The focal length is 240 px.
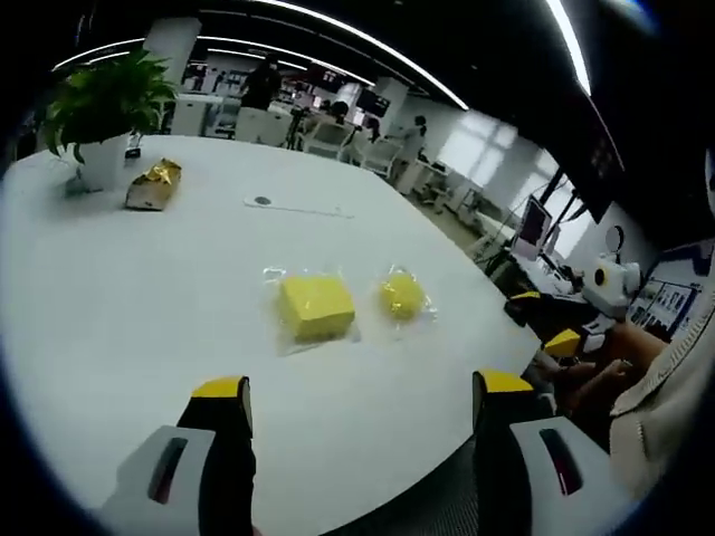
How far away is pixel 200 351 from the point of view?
20.6 centimetres

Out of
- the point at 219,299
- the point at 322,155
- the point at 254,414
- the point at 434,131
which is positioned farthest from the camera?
the point at 434,131

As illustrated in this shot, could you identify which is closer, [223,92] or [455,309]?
[455,309]

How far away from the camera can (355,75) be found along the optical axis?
16.078 feet

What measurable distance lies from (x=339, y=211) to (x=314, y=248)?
218mm

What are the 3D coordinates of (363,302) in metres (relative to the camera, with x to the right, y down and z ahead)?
(0.003, 0.056, 0.394)

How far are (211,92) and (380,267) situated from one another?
5.547 metres

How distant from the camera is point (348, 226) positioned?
0.588 m

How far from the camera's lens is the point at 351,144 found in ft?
10.559

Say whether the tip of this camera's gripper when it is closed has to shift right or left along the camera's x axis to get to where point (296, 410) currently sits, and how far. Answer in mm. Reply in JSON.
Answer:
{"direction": "left", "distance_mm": 66}

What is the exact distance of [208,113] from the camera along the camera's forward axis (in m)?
2.017

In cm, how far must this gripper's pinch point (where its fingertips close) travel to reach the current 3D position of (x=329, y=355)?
17.6

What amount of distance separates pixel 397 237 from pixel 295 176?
38.7cm

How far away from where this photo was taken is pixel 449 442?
0.777 ft

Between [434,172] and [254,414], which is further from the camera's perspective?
[434,172]

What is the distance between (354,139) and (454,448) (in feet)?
12.301

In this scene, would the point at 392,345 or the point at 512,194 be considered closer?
the point at 392,345

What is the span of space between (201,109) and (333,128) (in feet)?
5.481

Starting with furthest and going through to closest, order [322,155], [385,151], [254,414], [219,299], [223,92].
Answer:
[223,92]
[385,151]
[322,155]
[219,299]
[254,414]

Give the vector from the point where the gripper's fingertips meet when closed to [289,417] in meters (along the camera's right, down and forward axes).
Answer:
(-0.072, 0.103, 0.077)

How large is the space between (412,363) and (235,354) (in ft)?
0.811

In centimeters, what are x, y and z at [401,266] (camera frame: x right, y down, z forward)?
(9.1, -0.5, 54.3)

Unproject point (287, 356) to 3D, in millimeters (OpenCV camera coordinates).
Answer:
(-88, 105, 258)

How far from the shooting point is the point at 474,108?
432.5cm

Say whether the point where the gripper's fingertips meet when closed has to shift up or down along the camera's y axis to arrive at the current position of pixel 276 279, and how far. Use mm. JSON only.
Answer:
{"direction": "up", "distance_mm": 33}

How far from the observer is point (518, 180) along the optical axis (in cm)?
381.2

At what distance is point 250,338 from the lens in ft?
0.828
